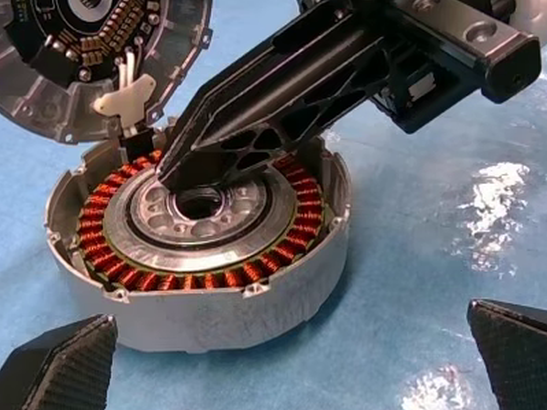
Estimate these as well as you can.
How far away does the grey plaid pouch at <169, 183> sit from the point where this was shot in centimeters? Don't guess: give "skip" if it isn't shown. skip
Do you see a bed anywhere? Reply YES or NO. NO.
